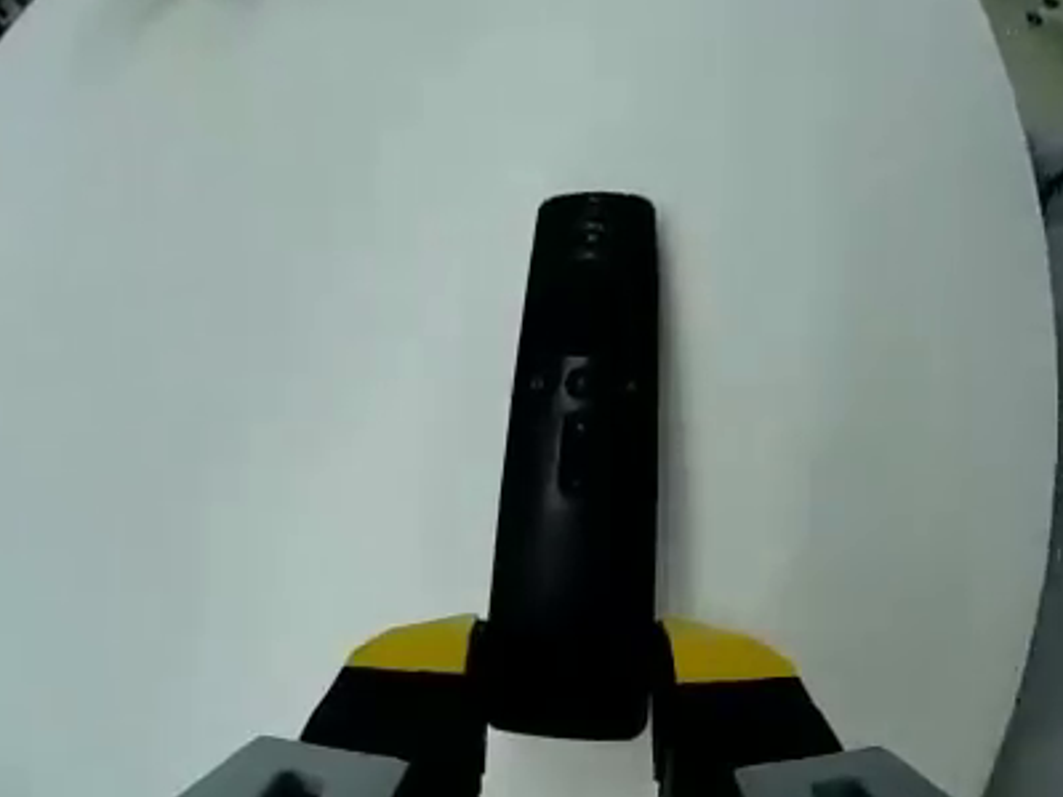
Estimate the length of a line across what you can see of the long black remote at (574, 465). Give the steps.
Real span ≈ 3.4 cm
Endpoints: (505, 464), (656, 467)
Span in pixels = √((656 - 505)² + (467 - 464)²) = 151 px
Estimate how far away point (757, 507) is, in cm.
15.0
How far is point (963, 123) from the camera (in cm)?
19.7
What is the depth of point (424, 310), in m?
0.179
